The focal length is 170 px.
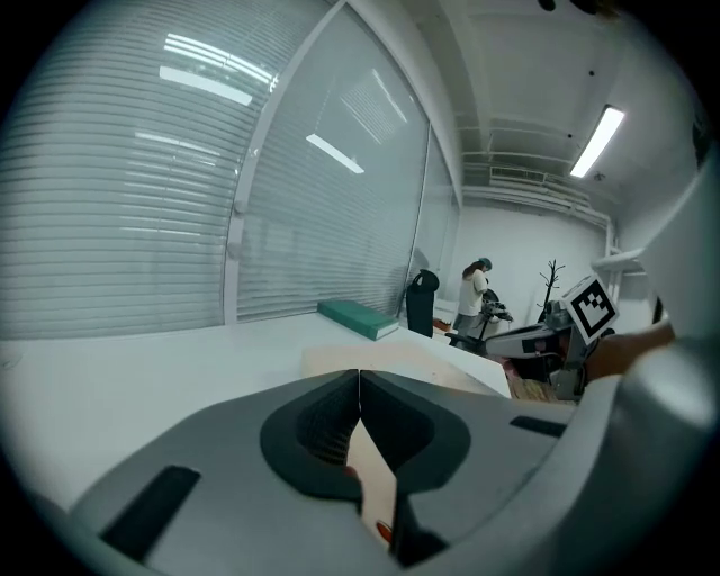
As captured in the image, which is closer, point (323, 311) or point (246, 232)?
point (246, 232)

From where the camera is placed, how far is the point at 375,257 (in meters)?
0.86

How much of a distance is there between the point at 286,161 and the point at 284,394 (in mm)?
551

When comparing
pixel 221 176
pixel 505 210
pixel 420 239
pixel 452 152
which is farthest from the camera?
pixel 505 210

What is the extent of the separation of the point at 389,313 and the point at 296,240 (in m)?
0.85

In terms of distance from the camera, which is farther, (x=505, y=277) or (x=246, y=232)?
(x=505, y=277)

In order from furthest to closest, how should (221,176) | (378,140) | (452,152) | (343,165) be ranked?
(452,152), (378,140), (343,165), (221,176)

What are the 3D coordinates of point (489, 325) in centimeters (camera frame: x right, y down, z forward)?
(207.8, 61.2, 227.8)

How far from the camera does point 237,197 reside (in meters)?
0.31

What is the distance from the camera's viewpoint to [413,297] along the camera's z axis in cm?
117.3

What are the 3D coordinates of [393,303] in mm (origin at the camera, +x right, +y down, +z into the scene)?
(237, 111, 1167)

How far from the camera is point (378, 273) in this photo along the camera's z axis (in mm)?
916

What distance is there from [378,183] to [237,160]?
613 millimetres

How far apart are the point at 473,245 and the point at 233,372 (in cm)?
349.8

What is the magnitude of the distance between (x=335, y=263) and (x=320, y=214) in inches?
7.68

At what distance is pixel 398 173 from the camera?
851 mm

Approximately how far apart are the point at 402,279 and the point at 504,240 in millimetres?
2673

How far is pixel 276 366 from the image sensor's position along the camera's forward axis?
0.28 metres

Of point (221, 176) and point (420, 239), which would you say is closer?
point (221, 176)

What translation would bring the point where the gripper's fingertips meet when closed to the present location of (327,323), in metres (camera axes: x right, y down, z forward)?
(-0.105, 0.059, 0.406)

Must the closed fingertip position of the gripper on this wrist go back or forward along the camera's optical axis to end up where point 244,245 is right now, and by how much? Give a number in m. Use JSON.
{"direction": "forward", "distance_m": 0.261}

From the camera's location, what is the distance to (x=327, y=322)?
0.53m

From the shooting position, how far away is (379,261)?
2.947ft

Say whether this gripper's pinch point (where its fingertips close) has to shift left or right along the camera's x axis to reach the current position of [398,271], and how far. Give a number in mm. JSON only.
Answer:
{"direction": "right", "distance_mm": 257}

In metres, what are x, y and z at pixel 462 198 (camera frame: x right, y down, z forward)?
(2.038, -1.750, 2.812)

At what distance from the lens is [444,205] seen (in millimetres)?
1785

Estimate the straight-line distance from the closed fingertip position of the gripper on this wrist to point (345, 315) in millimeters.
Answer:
413
